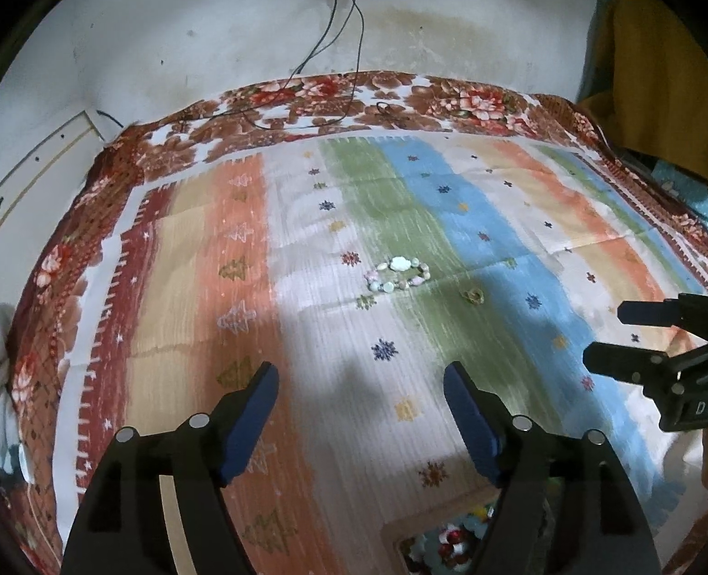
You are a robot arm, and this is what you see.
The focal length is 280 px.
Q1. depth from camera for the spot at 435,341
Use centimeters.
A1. It's about 25.4 cm away.

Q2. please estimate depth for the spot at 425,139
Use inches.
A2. Roughly 22.1 in.

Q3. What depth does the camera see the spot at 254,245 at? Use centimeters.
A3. Around 33.5 cm.

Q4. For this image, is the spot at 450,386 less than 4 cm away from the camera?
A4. no

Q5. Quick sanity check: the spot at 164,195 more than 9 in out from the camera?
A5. yes

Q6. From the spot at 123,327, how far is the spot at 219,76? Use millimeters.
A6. Around 878 mm, point to point.

